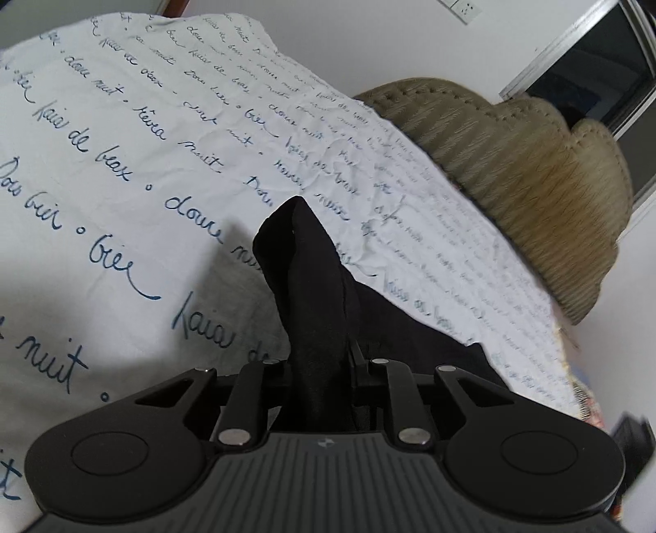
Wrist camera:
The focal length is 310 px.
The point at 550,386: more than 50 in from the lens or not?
No.
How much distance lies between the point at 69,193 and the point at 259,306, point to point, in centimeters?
About 13.9 cm.
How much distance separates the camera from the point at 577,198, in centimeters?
About 101.4 cm.
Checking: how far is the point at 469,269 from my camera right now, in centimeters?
About 48.5 cm.
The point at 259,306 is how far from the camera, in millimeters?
About 182 mm.
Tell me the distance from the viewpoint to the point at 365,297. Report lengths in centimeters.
About 24.0 cm.
